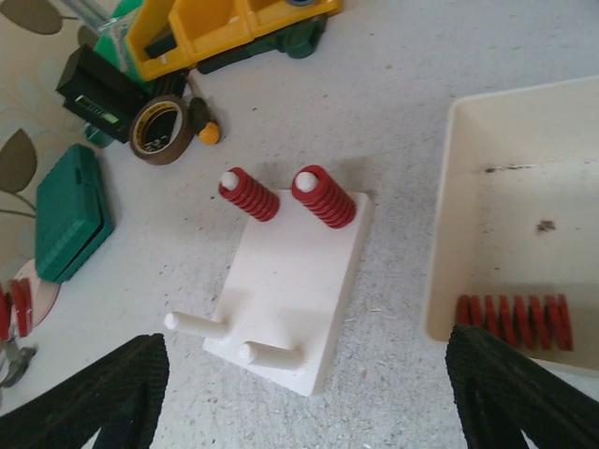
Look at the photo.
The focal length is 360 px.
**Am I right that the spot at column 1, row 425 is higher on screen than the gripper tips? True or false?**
false

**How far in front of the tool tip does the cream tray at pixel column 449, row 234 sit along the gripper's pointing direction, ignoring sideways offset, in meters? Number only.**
0.11

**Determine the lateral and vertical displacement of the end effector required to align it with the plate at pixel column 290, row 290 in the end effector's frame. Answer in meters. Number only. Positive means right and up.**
(-0.01, -0.11)

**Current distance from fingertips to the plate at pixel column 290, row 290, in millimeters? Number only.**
200

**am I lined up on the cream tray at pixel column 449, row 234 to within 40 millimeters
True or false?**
false

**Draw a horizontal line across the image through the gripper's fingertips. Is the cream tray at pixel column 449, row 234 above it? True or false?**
true

